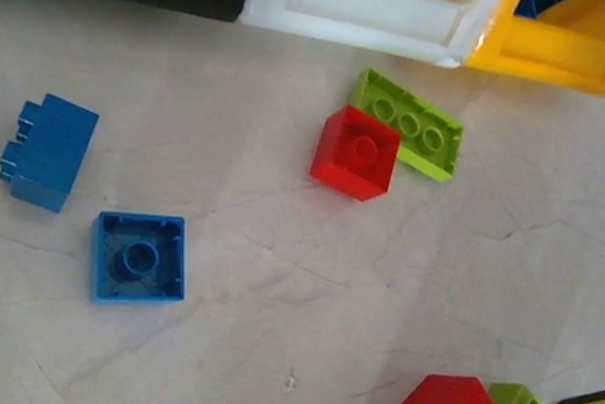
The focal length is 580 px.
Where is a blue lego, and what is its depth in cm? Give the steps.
Location: (40, 162)
Edge pixels: (25, 201), (64, 100)
Span in the image = √((64 − 25)² + (201 − 100)²) = 108 px
True span ≈ 3.9 cm
Depth = focal length × true span / span in the image = 580 × 3.9 / 108 = 20.9 cm
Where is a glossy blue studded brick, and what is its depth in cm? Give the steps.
Location: (138, 268)
Edge pixels: (93, 257), (182, 257)
Span in the image = 182 − 93 = 89 px
True span ≈ 3.2 cm
Depth = focal length × true span / span in the image = 580 × 3.2 / 89 = 20.9 cm
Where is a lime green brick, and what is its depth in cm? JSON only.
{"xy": [432, 135], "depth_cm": 29.9}
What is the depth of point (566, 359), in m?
0.327
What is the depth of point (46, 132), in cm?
19.4
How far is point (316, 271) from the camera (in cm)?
26.6
